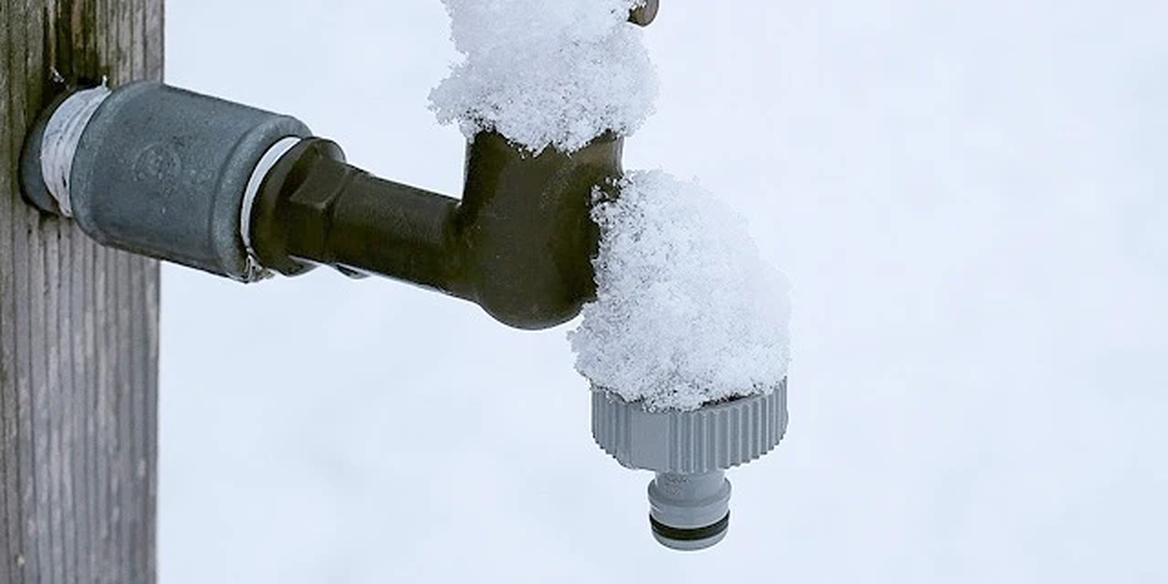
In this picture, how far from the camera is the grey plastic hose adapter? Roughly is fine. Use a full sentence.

In camera coordinates, the grey plastic hose adapter has a depth of 59 cm.

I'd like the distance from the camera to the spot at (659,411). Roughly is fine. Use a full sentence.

From the lens, the spot at (659,411) is about 59 cm away.

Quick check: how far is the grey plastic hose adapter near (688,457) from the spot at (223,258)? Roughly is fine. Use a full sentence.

A string stretched from the grey plastic hose adapter near (688,457) to the spot at (223,258) would measure 10 cm.

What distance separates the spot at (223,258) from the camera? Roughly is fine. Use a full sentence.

The estimated depth of the spot at (223,258) from the camera is 62 cm.

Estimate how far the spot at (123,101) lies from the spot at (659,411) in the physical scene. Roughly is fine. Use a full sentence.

A string stretched from the spot at (659,411) to the spot at (123,101) would measure 13 cm.

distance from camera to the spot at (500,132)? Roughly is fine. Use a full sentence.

The distance between the camera and the spot at (500,132) comes out to 59 cm.

